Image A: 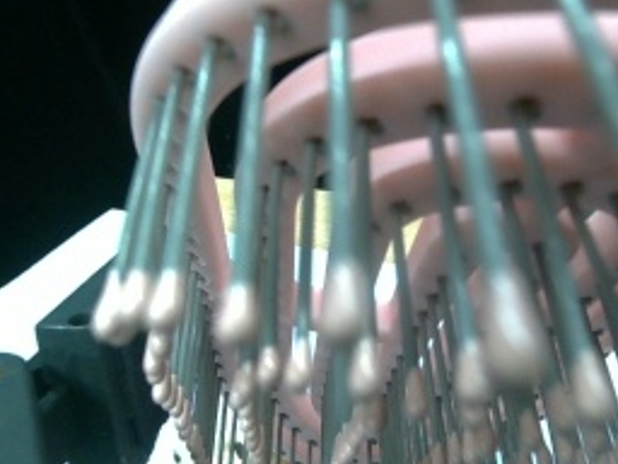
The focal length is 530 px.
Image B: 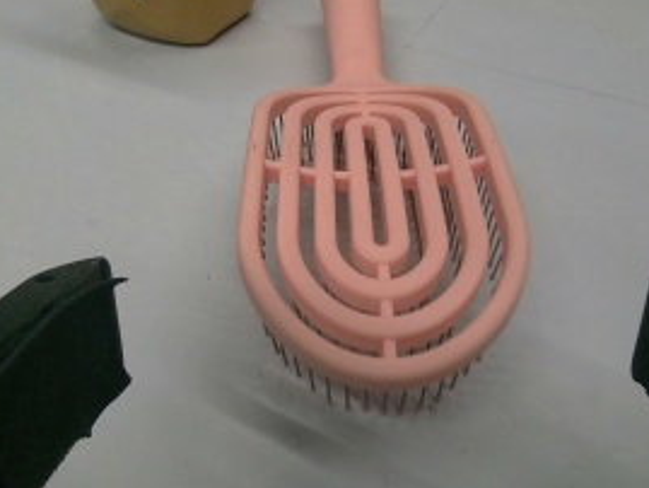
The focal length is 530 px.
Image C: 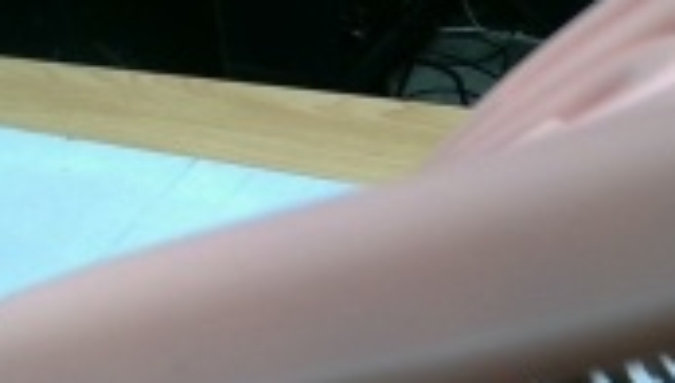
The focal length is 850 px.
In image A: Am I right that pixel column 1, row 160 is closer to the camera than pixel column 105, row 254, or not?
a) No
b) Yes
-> a
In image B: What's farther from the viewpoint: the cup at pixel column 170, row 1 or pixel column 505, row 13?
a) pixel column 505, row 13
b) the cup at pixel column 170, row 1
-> a
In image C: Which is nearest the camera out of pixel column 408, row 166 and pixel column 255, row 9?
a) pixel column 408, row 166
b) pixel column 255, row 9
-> a
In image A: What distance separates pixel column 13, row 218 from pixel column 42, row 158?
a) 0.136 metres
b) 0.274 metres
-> a
